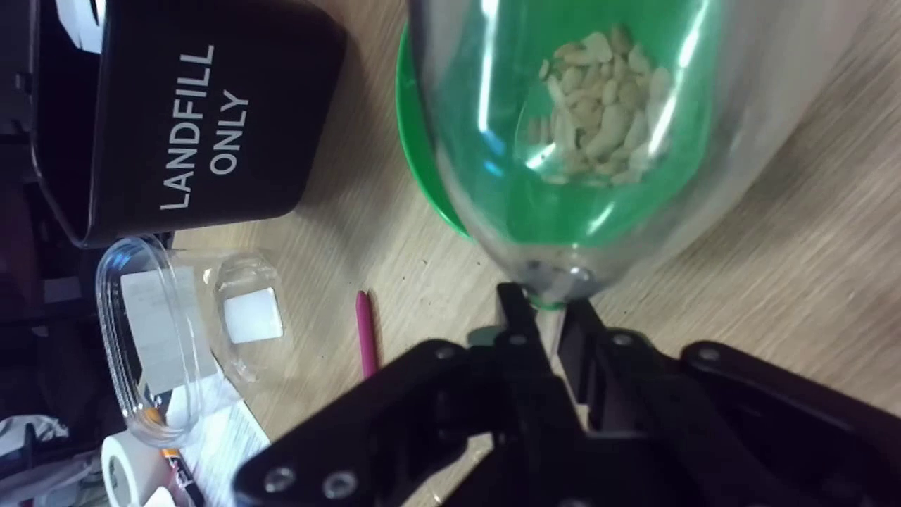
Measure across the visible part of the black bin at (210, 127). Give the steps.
Real size ~ 20.1 cm
Opposite edges: (34, 123), (322, 123)
Apparent size = 322 - 34 = 288 px
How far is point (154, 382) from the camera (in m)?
0.528
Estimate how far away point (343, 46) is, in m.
0.383
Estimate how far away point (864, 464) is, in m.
0.093
